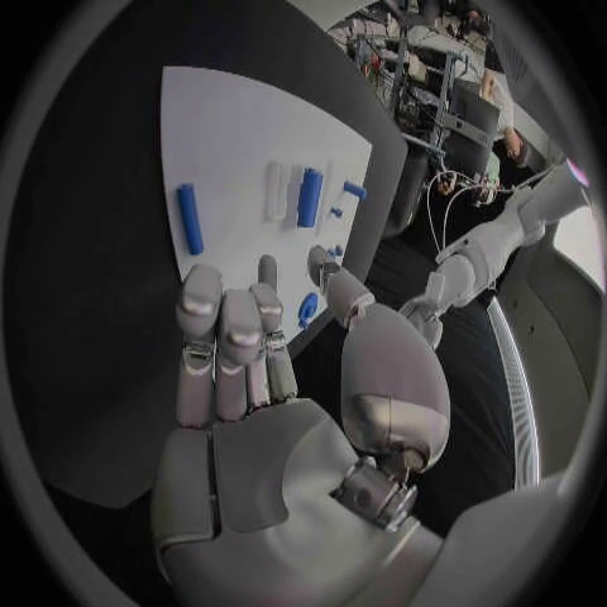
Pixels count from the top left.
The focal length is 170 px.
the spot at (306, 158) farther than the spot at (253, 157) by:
1.9 inches
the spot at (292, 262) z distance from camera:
11.0 inches
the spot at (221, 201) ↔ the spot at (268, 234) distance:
3.0 inches
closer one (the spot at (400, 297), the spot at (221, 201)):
the spot at (221, 201)
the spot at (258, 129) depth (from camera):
5.1 inches
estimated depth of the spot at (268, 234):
8.3 inches
